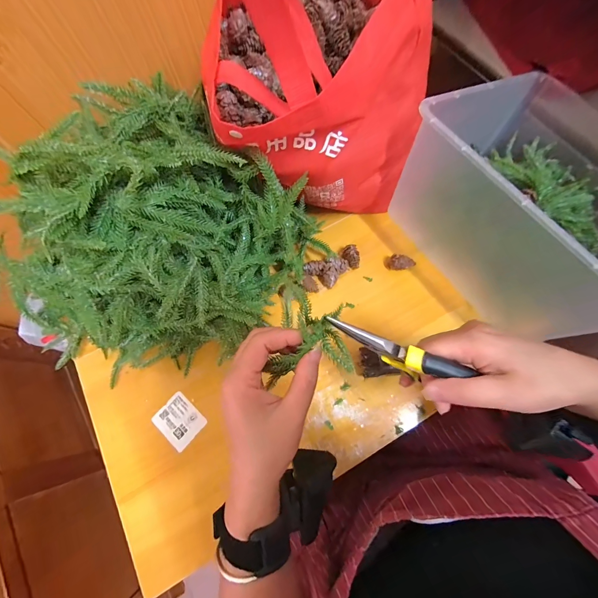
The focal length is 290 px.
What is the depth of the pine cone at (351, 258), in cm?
42.5
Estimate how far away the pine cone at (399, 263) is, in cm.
41.6
